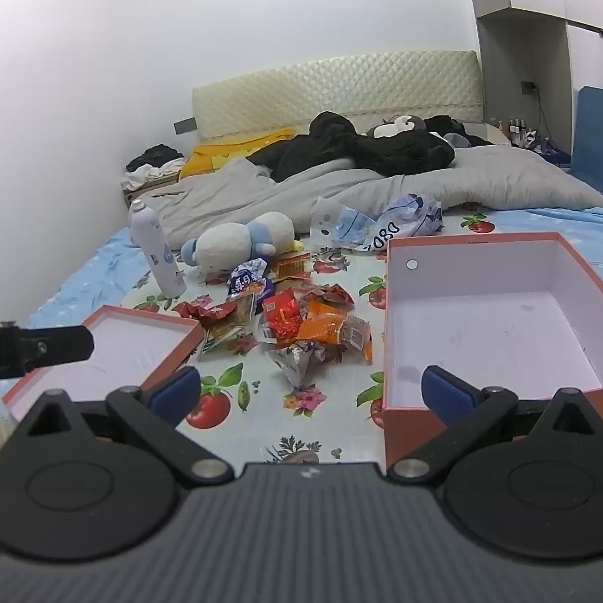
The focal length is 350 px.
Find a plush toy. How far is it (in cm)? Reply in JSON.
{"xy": [222, 247], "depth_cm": 71.2}
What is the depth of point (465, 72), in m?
1.645
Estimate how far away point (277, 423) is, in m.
0.414
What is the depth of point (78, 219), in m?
1.551
